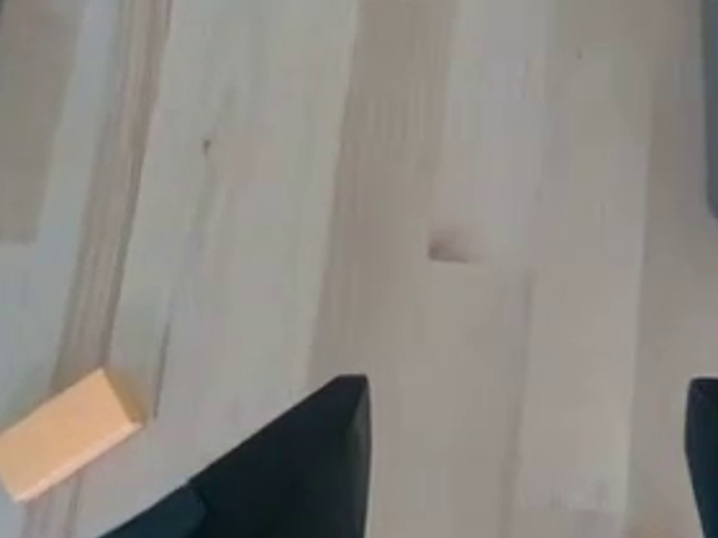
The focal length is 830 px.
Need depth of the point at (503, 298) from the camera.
~36.9 cm
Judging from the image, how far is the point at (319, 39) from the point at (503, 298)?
~15.7 cm
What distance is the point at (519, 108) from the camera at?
~38.5 cm
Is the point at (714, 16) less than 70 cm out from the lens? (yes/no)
yes
